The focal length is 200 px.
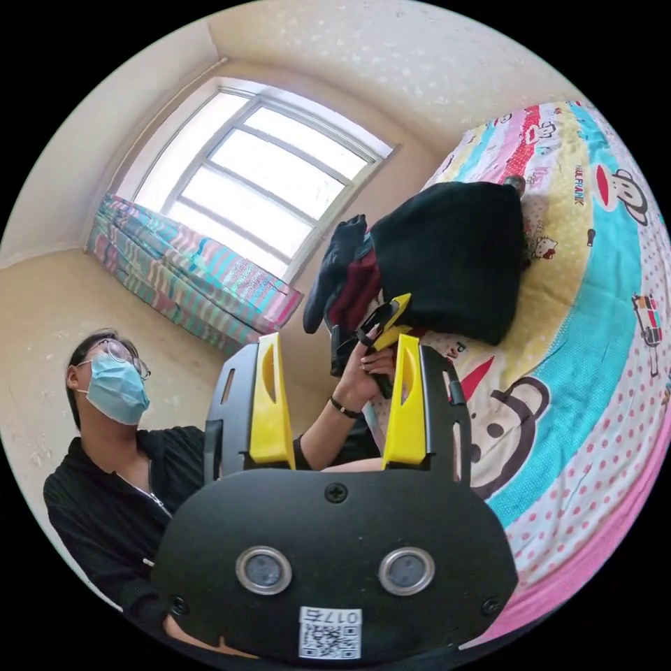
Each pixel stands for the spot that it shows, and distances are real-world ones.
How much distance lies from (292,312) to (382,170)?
129.9cm

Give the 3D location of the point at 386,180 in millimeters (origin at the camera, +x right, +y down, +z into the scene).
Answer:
(400, -1225, 1161)

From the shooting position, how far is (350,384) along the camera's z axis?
356mm

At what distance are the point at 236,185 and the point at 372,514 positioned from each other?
195.8 centimetres

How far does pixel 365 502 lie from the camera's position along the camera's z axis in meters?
0.041

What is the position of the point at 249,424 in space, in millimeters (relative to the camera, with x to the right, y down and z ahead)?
(-32, 31, 67)

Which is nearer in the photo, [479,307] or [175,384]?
[479,307]

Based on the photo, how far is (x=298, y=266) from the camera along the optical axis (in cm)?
137.4

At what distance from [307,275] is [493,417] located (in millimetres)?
1425

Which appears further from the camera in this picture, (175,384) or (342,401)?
(175,384)

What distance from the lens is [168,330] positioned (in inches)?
45.27

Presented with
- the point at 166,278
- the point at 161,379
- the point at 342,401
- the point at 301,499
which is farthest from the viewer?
the point at 166,278

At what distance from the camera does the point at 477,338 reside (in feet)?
0.851

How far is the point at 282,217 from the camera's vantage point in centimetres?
137.7

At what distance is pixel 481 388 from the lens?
22.4 centimetres

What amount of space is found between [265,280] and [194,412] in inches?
37.56

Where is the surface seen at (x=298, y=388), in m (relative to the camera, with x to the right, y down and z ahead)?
(-0.336, 0.435, 1.808)

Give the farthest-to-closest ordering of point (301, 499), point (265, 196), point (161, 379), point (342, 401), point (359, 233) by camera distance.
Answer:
point (265, 196)
point (161, 379)
point (359, 233)
point (342, 401)
point (301, 499)

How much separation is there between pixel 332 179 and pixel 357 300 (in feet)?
4.863

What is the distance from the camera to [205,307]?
112.2 centimetres

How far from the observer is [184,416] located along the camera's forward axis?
82.4 cm

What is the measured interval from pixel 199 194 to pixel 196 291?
96.5cm
